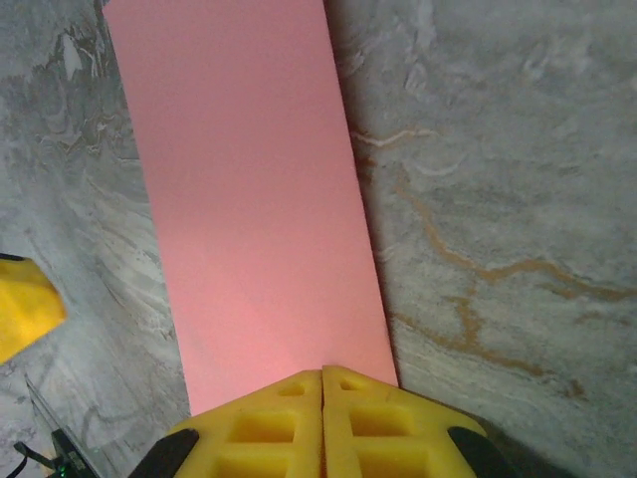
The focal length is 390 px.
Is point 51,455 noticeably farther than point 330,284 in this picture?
Yes

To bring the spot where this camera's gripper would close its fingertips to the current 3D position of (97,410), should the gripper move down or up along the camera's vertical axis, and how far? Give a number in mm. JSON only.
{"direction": "down", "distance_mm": 96}

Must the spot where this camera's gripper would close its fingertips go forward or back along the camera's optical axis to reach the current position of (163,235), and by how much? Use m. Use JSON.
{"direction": "forward", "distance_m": 0.047}

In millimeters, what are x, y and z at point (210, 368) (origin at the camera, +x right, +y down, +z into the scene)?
(-39, 46, 138)

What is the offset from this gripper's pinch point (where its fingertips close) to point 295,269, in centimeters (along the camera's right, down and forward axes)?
(-0.7, -2.8, 0.0)

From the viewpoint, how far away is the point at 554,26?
0.05m

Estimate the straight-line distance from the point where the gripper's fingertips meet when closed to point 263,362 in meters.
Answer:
0.03

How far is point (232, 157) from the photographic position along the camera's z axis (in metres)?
0.10

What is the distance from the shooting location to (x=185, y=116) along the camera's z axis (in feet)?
0.37

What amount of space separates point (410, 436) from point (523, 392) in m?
0.02

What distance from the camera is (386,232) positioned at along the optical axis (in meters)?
0.07

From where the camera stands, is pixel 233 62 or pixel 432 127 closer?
pixel 432 127

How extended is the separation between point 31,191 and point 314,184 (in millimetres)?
291

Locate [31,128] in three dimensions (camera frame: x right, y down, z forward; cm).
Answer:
(-18.2, -7.0, 24.2)

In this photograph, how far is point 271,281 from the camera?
10.1 centimetres

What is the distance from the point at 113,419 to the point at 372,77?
288 millimetres

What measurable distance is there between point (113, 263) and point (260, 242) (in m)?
0.12

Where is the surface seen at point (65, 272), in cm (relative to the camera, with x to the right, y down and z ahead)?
(-17.4, 2.2, 26.3)

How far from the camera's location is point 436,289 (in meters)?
0.07

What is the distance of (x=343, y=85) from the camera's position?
0.07 metres

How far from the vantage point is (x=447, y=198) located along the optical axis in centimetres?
6.4

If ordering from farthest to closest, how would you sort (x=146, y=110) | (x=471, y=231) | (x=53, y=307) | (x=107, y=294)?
(x=107, y=294)
(x=53, y=307)
(x=146, y=110)
(x=471, y=231)

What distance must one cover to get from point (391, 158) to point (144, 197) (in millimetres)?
110

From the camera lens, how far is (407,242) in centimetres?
7.1

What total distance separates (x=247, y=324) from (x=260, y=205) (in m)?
0.04

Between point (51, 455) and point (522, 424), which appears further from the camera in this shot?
point (51, 455)

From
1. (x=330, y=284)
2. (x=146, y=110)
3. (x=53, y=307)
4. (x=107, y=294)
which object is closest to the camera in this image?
(x=330, y=284)
